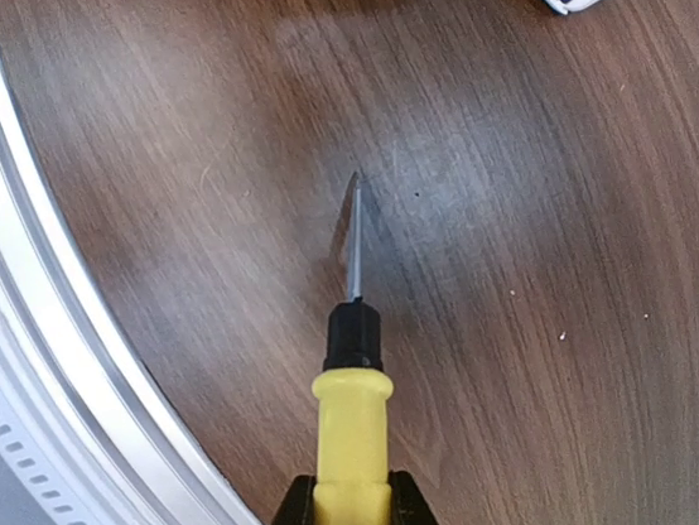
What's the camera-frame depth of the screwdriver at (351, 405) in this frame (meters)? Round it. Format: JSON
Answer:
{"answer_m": 0.09}
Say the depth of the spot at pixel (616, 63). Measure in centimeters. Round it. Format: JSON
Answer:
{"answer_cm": 13}
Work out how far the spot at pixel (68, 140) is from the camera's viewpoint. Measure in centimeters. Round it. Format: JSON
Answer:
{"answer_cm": 13}
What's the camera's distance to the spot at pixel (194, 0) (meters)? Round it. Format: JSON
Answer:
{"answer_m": 0.12}
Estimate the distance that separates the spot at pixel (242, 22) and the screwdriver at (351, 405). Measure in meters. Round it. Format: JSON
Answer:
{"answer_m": 0.12}
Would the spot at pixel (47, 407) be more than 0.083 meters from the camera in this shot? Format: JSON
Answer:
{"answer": true}
